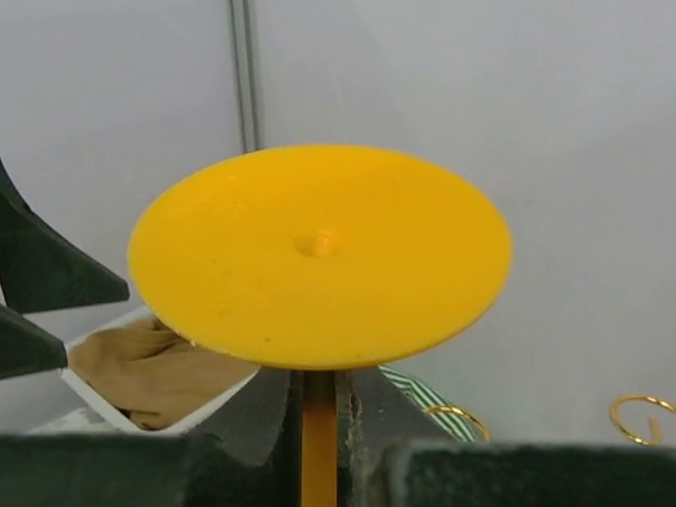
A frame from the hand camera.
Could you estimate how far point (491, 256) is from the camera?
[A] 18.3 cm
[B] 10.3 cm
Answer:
B
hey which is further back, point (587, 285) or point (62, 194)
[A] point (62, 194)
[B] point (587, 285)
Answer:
A
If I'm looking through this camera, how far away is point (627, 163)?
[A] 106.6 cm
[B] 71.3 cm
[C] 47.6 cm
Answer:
C
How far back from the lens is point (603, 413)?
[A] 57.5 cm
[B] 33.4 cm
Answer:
A
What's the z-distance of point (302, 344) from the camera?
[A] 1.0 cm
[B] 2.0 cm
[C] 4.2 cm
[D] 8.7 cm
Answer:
D
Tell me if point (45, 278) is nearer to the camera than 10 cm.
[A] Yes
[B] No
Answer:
B
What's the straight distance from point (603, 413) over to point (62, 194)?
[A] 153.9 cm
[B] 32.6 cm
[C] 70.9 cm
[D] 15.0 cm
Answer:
C
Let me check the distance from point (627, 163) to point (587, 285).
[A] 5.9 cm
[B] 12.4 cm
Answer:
B
